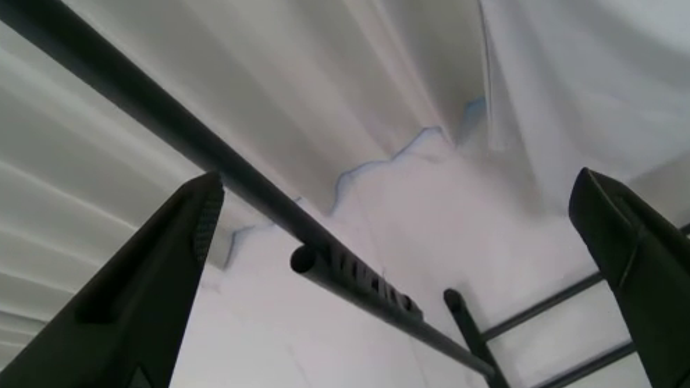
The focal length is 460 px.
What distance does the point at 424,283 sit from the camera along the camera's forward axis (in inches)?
43.69

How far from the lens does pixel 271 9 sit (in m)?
0.89

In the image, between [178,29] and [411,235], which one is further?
[411,235]

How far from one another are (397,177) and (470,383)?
582 mm

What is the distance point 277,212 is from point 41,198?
0.97 meters

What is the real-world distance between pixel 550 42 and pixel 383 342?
0.83 meters

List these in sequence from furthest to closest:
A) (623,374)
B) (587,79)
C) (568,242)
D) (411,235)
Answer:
1. (411,235)
2. (568,242)
3. (623,374)
4. (587,79)

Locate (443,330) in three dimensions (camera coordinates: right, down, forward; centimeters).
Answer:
(22.6, 31.3, 102.8)

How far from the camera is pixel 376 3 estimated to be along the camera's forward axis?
0.88 m

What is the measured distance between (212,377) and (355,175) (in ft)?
2.29

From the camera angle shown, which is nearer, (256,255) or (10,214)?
(10,214)

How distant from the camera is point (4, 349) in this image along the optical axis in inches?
56.95

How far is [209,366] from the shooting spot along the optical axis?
1.27 metres

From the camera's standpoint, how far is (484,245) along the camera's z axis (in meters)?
1.09

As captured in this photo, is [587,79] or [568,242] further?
[568,242]

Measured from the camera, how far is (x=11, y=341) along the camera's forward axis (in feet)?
4.63

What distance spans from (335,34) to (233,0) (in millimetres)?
224

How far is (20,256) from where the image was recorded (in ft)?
3.79

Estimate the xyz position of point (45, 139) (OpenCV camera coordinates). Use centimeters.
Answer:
(-63.2, -11.5, 97.1)

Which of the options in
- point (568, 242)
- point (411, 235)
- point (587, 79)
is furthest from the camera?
point (411, 235)

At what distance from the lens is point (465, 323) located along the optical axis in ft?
3.25

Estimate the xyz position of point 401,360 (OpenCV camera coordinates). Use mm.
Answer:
(133, 390, 1047)

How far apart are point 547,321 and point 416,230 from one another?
1.271ft
